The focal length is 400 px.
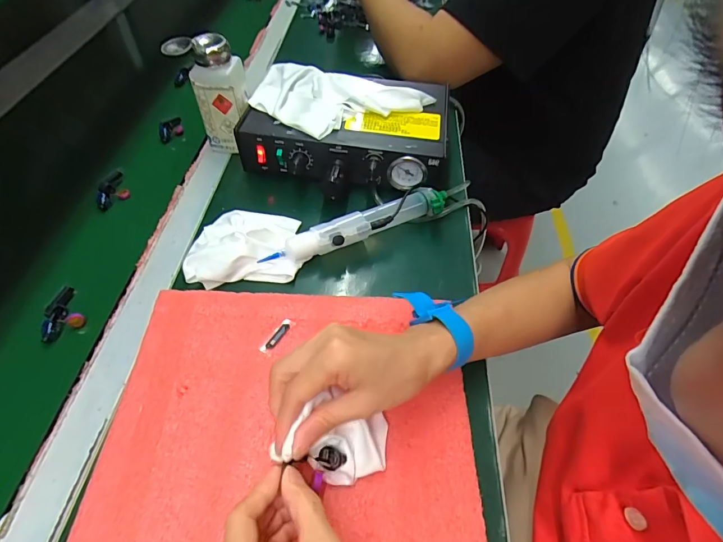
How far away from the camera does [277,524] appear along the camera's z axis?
0.797 ft

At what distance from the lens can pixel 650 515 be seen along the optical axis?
216mm

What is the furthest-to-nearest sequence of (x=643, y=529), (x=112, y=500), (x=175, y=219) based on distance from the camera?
1. (x=175, y=219)
2. (x=112, y=500)
3. (x=643, y=529)

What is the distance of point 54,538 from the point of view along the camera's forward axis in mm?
259

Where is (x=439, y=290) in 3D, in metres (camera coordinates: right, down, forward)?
(0.076, 0.019, 0.389)

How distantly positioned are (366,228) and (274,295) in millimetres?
111

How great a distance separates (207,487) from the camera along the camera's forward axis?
27.3cm

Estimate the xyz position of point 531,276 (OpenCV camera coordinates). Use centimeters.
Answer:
(15.9, 0.5, 37.3)

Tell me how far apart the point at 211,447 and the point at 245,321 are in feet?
0.34

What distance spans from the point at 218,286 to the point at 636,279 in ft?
1.13

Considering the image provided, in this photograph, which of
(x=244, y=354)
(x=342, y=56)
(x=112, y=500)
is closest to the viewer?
(x=112, y=500)

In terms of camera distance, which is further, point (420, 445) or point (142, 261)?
point (142, 261)

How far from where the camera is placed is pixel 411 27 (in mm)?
563

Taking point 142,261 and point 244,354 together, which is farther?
point 142,261

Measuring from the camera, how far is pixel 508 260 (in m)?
1.13

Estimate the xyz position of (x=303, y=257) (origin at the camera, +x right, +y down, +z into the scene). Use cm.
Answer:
(-5.7, -1.3, 39.3)

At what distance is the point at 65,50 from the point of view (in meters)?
1.42

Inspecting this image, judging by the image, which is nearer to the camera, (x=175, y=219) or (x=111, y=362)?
(x=111, y=362)

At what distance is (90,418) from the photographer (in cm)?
30.5

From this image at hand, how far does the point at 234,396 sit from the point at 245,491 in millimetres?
68

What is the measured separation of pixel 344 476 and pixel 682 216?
0.28 m

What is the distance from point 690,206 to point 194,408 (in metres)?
0.37

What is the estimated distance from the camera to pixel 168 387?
12.28 inches
